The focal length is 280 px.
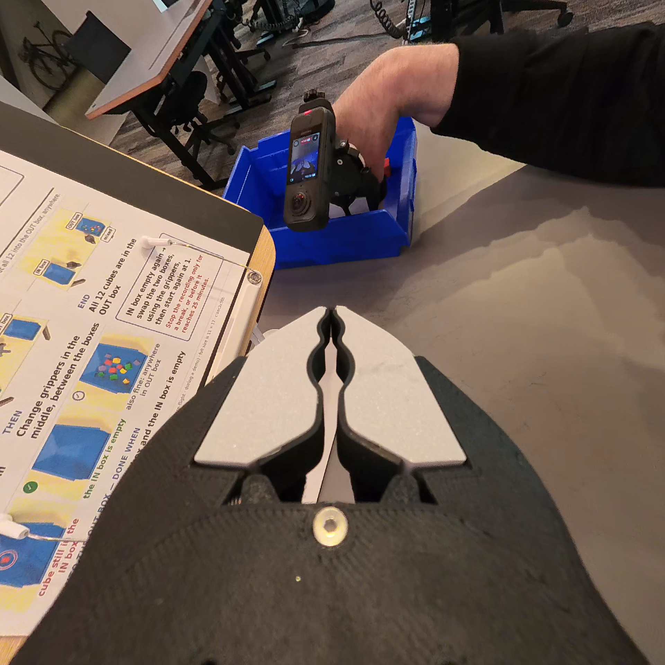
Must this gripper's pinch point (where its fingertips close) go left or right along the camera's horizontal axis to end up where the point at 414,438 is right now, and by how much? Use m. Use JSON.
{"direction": "right", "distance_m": 0.020}

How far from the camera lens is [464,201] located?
1.298 feet

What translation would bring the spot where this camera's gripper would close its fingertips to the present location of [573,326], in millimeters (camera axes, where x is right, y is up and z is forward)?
(249, -4, 145)

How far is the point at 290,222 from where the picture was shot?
0.271 meters

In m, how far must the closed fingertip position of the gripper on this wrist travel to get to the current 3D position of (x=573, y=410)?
0.269

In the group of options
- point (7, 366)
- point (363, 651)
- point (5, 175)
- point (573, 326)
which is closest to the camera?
point (363, 651)

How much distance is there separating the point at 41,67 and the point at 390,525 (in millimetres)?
7809

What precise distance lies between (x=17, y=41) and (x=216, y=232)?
7.673 meters

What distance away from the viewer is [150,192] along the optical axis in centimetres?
24.0

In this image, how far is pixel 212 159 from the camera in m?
2.571

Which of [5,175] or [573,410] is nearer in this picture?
[5,175]

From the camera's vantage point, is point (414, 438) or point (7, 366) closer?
point (414, 438)

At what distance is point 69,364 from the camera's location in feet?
0.632

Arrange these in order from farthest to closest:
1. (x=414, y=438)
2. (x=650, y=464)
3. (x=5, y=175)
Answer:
(x=650, y=464), (x=5, y=175), (x=414, y=438)

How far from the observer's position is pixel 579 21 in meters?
1.510

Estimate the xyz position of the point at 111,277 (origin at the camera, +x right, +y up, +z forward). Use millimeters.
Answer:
(-170, 42, 214)

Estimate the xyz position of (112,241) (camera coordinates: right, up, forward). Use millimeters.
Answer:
(-174, 72, 221)

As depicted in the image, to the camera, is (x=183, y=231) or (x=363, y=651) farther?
(x=183, y=231)

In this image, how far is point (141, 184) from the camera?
23.9cm

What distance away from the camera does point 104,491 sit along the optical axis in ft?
0.607

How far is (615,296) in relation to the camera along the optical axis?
0.929ft

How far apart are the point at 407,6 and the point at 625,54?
3094 mm

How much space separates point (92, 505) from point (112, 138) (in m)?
5.635

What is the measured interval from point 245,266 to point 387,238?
197mm

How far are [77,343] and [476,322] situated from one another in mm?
372

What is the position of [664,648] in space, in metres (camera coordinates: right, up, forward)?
(0.230, -0.219, 0.194)

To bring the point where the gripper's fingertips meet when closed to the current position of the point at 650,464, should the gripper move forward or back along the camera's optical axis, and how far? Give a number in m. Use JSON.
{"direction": "forward", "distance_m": 0.087}
